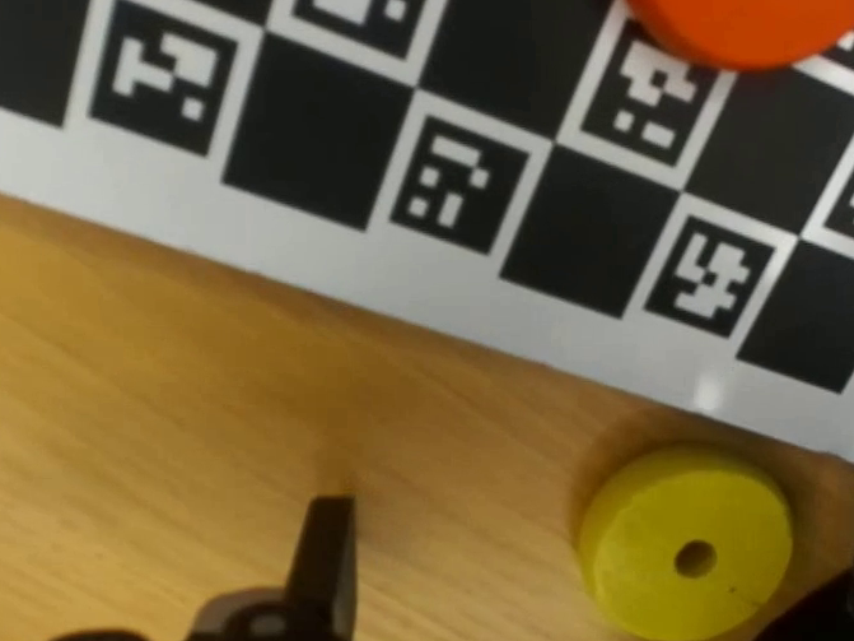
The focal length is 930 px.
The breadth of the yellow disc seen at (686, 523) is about 3.6 centimeters.
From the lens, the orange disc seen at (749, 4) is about 11.0 centimeters away.
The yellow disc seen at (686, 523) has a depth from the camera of 15.7 centimeters.
